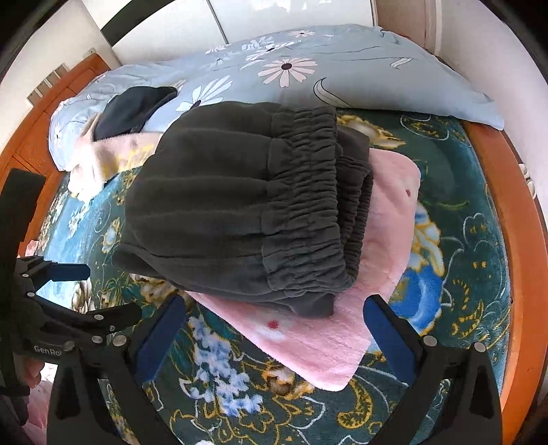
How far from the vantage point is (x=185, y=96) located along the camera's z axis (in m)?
0.415

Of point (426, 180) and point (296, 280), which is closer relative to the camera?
point (296, 280)

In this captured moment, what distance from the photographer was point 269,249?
0.377 feet

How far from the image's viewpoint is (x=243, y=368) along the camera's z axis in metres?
0.186

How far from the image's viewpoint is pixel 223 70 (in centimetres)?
43.1

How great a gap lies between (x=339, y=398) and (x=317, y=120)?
230 mm

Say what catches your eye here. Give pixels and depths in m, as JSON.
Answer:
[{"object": "pale blue flowered pillow", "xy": [343, 79], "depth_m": 0.266}, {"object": "trousers", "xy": [236, 219], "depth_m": 0.122}]

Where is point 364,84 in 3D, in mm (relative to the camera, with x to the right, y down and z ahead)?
(150, -248, 259)

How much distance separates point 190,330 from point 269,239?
18.0 centimetres

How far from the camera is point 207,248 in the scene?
0.419 feet

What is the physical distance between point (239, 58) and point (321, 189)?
2.132 ft

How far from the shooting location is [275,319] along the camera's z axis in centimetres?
15.0

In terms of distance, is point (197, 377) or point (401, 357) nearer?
point (401, 357)

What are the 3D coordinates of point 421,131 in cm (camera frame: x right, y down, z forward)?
(23.7, -16.5, 24.7)

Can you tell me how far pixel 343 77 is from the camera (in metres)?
0.266

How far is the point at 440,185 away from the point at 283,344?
26.1cm

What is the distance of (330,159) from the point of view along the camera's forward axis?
11.3cm

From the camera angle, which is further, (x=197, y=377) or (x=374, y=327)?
(x=197, y=377)
